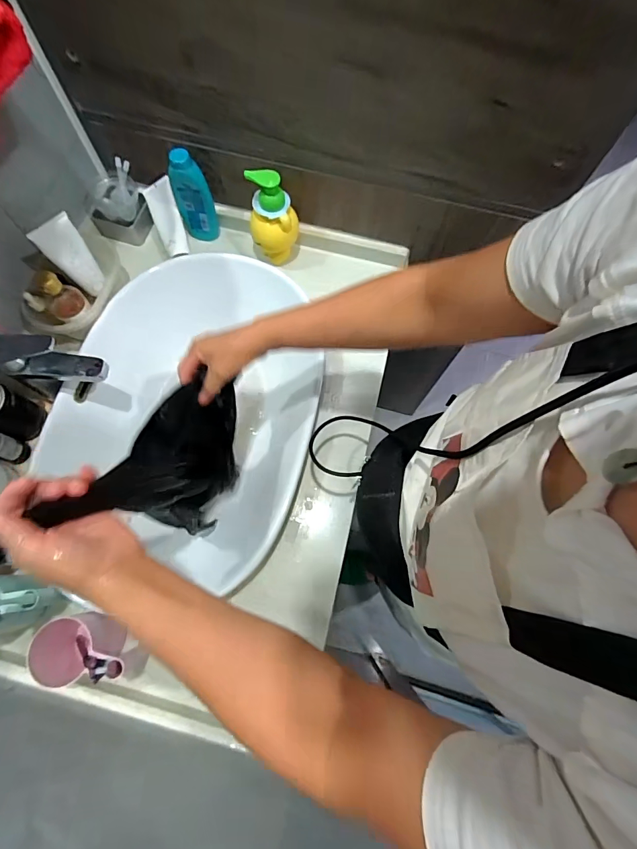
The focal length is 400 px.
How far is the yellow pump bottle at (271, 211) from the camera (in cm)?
69.6
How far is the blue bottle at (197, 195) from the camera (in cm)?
70.3
